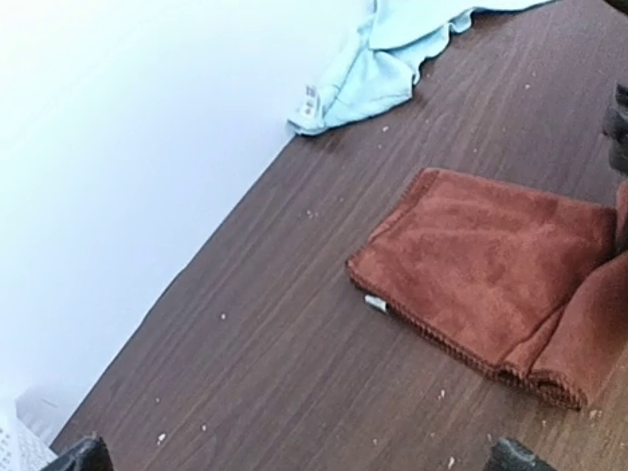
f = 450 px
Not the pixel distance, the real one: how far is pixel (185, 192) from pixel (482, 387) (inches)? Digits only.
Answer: 16.5
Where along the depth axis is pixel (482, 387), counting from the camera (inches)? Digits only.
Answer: 10.4
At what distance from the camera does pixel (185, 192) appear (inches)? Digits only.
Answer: 21.7
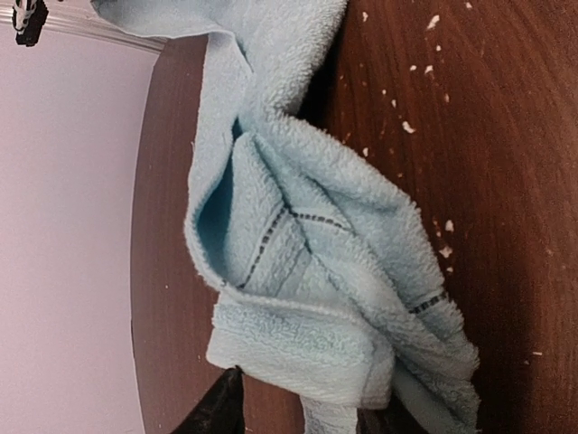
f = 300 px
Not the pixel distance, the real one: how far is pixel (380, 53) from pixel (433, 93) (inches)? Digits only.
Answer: 1.4
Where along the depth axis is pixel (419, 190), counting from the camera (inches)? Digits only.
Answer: 3.9
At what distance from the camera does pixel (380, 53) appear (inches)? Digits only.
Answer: 4.5
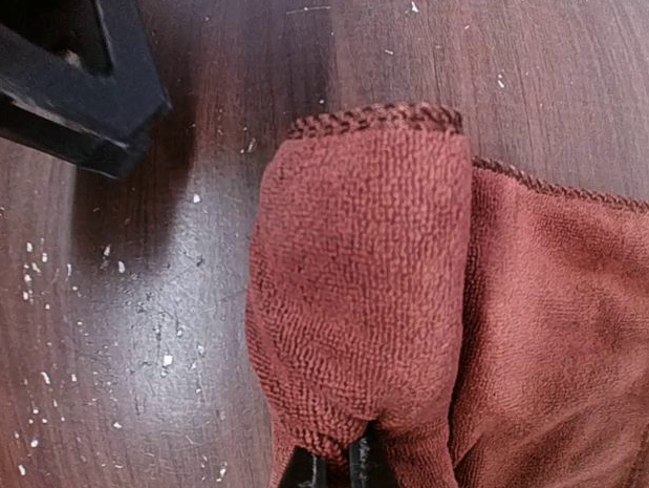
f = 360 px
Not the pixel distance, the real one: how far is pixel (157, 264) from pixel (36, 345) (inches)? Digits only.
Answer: 3.4
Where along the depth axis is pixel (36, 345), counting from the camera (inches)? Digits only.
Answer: 5.0
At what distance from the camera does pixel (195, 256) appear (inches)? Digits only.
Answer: 4.8
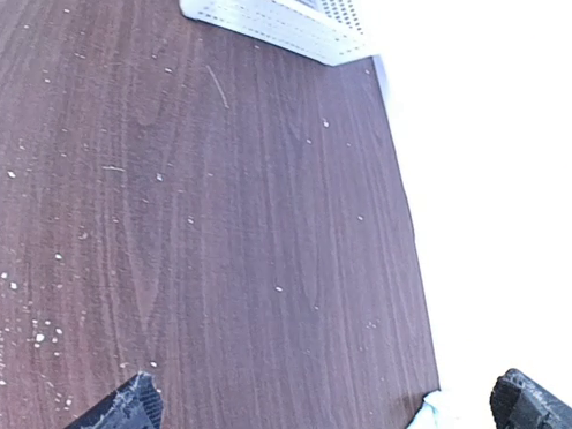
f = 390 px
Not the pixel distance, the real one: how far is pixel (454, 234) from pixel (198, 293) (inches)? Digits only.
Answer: 15.7
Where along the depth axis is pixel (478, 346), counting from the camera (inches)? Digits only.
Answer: 19.5
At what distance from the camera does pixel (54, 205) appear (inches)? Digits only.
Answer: 10.5
